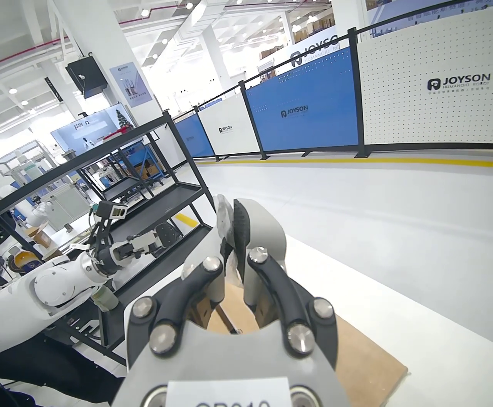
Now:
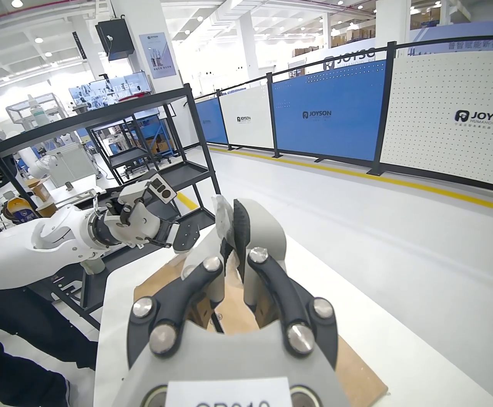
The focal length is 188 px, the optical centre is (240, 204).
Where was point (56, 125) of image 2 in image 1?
[47, 175]
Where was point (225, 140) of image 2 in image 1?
[211, 152]
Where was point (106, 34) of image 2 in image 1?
[77, 74]
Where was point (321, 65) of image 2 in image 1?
[289, 64]
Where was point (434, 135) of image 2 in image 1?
[411, 108]
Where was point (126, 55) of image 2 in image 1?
[100, 90]
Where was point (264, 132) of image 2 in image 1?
[247, 137]
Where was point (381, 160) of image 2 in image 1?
[365, 142]
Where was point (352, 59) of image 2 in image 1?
[318, 52]
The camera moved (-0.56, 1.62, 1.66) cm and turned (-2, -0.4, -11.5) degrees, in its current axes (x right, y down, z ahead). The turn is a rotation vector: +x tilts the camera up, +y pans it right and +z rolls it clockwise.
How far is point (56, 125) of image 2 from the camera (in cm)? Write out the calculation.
Same point in image 1: (47, 175)
Lens distortion: too large to triangulate
Estimated depth ≈ 51.8 cm
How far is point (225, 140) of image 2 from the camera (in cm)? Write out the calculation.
Same point in image 1: (211, 152)
Lens distortion: small
Corrected for the turn = (211, 152) rotated by (2, 0.4, 11.5) degrees = (224, 140)
Disparity in x = 224 − 225 = -1 px, too small to triangulate
Estimated depth ≈ 391.5 cm
